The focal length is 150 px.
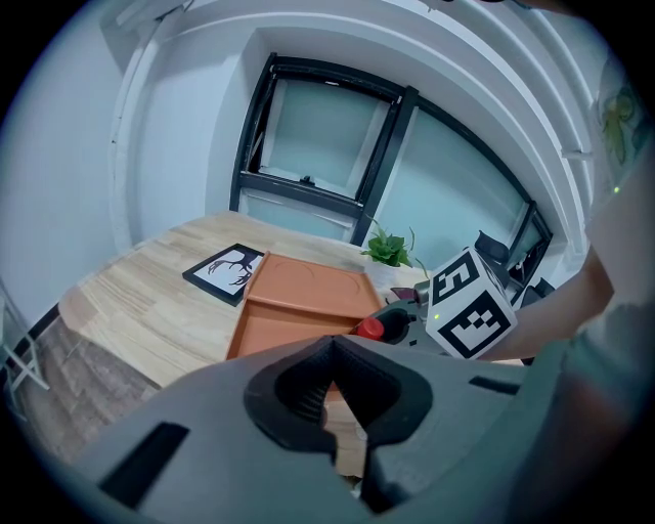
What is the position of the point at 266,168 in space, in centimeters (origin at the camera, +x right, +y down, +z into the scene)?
(-47.8, -71.2, 102.8)

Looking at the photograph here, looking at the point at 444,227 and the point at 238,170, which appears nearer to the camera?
the point at 238,170

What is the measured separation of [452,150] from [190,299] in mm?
1597

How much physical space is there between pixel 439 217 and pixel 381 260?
1.036 m

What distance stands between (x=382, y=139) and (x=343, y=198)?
0.456 m

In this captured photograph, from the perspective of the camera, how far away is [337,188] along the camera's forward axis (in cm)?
110.8

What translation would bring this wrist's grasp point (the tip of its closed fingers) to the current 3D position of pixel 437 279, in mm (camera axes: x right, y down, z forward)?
(112, -33, 41)

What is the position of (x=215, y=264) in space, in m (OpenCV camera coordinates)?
(-0.281, 0.007, 0.332)

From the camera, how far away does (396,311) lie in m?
0.206

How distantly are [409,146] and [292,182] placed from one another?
0.840 metres

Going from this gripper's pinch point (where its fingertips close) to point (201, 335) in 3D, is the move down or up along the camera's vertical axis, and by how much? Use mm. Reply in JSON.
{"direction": "down", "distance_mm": 66}

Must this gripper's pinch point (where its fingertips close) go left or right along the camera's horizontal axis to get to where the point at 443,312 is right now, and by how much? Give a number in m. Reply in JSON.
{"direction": "right", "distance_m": 0.088}

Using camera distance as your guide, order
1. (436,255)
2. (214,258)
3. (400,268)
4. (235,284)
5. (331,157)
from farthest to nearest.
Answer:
(436,255), (331,157), (400,268), (214,258), (235,284)

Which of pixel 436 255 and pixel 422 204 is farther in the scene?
pixel 436 255

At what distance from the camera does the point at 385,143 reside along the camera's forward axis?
79.3 cm

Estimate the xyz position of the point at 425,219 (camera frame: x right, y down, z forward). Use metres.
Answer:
(0.748, -0.329, 1.075)

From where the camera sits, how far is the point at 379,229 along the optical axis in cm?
45.3

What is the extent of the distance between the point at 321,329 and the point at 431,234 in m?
1.247

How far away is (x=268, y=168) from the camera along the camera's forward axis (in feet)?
3.375

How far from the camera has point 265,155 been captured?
974 mm

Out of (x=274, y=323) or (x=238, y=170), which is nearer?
(x=274, y=323)

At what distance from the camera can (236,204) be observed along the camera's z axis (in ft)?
3.193

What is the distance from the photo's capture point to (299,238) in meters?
0.657

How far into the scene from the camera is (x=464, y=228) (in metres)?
1.089

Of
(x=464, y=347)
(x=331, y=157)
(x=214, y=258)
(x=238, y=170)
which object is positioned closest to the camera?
(x=464, y=347)

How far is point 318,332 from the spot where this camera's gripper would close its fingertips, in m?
0.186

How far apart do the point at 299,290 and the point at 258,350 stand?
0.120 meters
